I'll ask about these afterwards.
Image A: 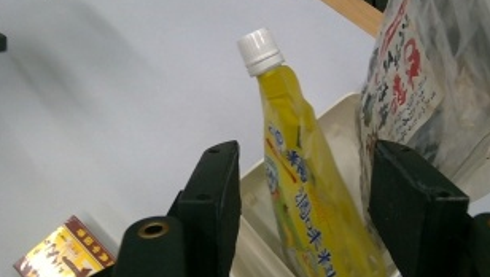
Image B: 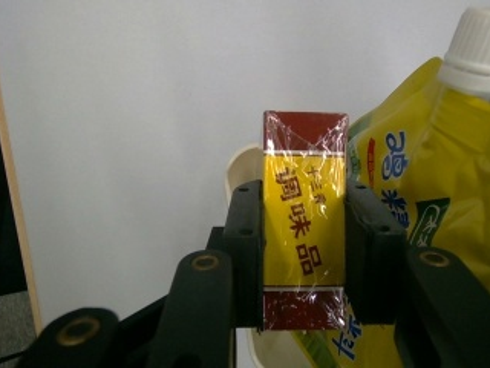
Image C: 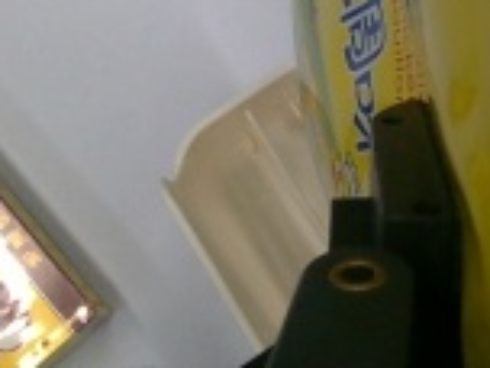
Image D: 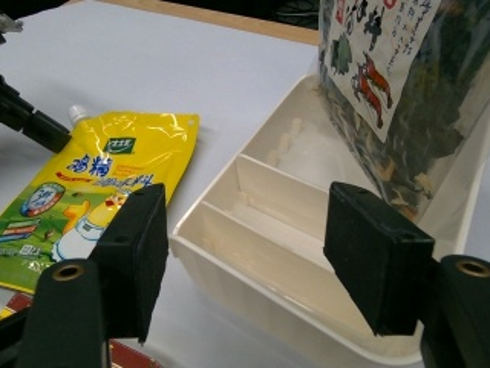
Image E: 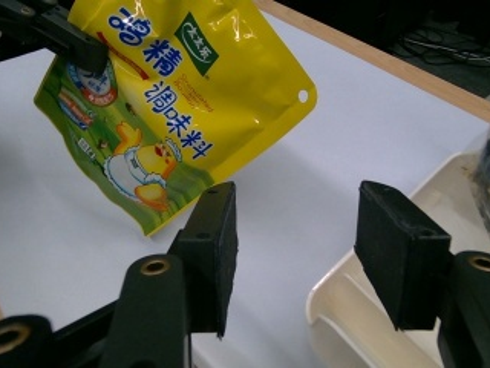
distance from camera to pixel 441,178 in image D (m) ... 0.181
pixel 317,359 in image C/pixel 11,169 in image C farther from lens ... pixel 11,169 in image C
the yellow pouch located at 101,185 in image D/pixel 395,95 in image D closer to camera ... pixel 395,95 in image D
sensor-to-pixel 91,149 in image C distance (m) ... 0.341
